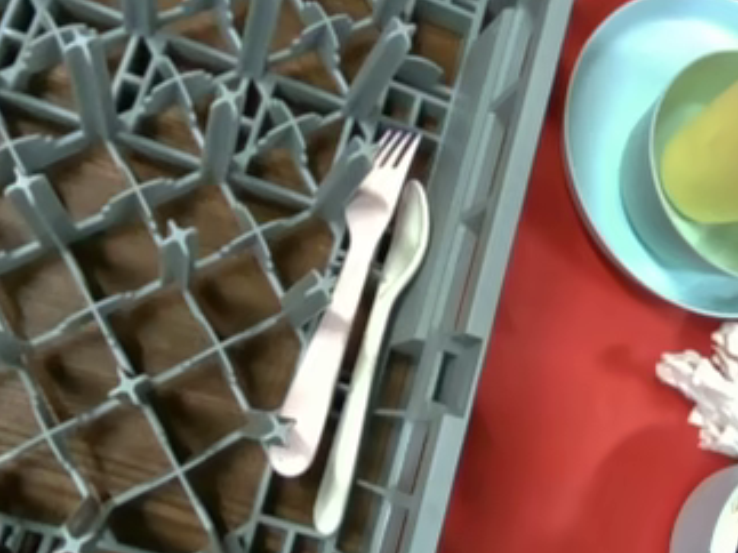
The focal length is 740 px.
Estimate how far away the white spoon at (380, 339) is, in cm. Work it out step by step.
True size ≈ 15.9 cm
Edge pixels: (326, 534), (423, 191)
Size in the image = √((423 - 326)² + (534 - 191)²) = 356 px
Depth = focal length × true size / size in the image = 740 × 15.9 / 356 = 33.1 cm
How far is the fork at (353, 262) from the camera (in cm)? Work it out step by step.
True size ≈ 16.6 cm
Edge pixels: (283, 474), (398, 132)
Size in the image = √((398 - 283)² + (474 - 132)²) = 361 px
Depth = focal length × true size / size in the image = 740 × 16.6 / 361 = 34.0 cm
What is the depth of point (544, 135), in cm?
39.1
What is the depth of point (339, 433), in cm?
32.1
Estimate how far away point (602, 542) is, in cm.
37.1
